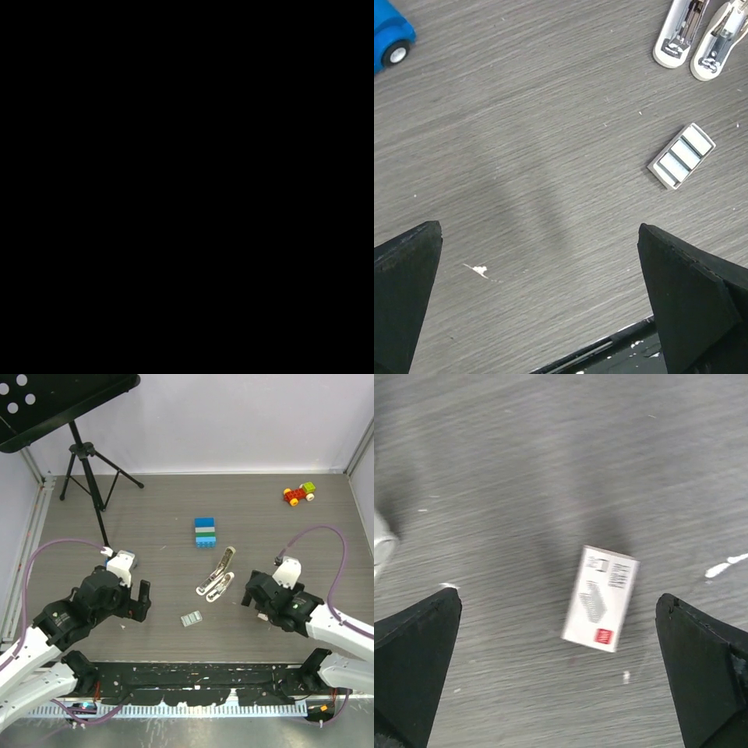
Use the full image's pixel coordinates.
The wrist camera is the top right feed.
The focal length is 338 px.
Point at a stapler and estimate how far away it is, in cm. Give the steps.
Pixel: (710, 58)
Endpoints: (709, 23), (738, 43)
Size in the image = sqrt((738 - 709)**2 + (43 - 23)**2) = 35 px
Actual size ~ 3.1 cm
Depth = focal length * actual size / size in the image = 338 * 3.1 / 35 = 29.9 cm
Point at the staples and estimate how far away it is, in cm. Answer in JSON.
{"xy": [682, 156], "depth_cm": 29.1}
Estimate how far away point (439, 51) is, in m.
0.283
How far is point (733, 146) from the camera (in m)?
0.311
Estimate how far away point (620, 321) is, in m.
0.296
